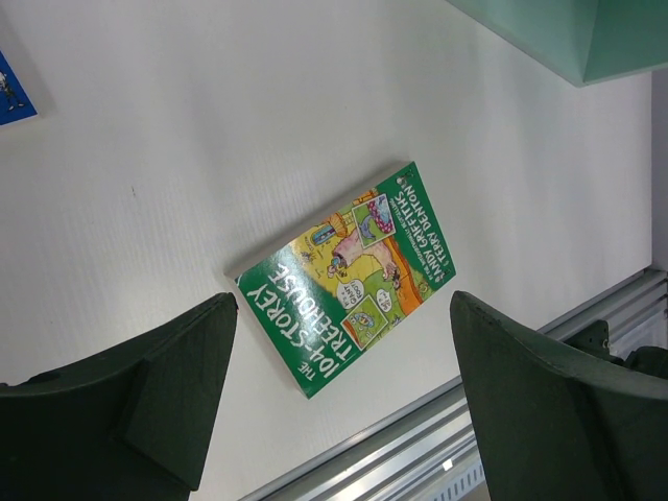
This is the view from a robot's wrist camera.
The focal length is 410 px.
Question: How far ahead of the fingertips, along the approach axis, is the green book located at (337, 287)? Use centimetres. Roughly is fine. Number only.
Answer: 12

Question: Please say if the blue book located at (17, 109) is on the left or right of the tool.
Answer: left

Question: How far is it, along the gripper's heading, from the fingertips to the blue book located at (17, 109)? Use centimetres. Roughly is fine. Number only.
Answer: 13

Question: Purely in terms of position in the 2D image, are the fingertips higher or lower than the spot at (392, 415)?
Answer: higher

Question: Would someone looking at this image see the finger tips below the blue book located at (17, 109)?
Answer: yes

